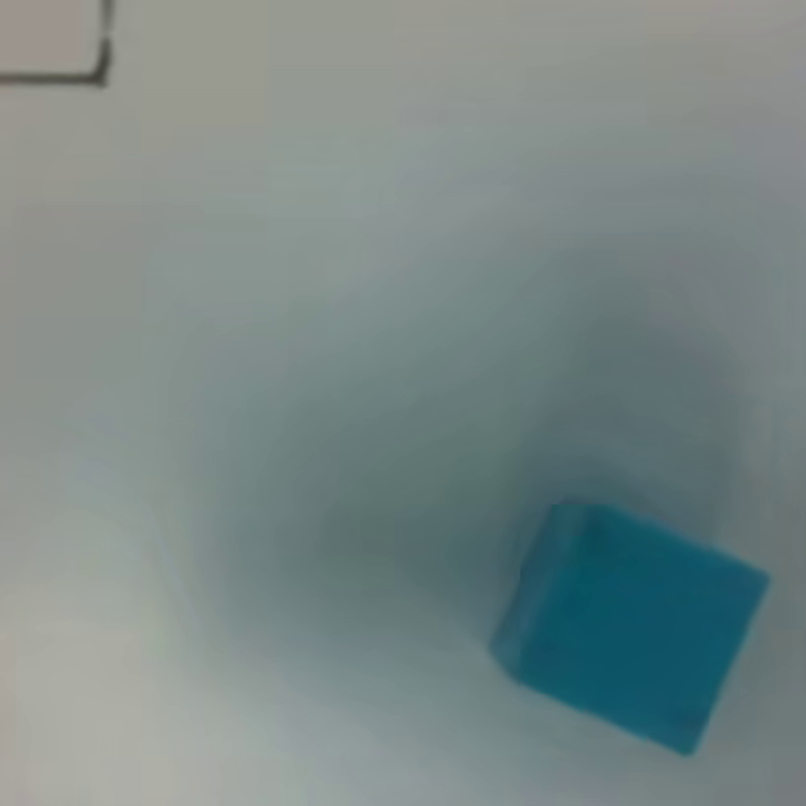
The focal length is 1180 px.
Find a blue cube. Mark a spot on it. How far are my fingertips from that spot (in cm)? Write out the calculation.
Where the fingertips would meet: at (436, 785), depth ≈ 12.0 cm
Blue cube: at (627, 619), depth ≈ 23.6 cm
Ahead = object depth − fingertip depth = 23.6 − 12.0 = 11.6 cm
Right of the fingertips ≈ 4.3 cm
Down from the fingertips ≈ -0.3 cm
Total distance = √(ahead² + right² + down²) = √(11.6² + 4.3² + (-0.3)²) = 12.4 cm
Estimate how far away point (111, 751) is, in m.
0.273
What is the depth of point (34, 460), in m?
0.273
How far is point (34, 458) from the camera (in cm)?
27.3
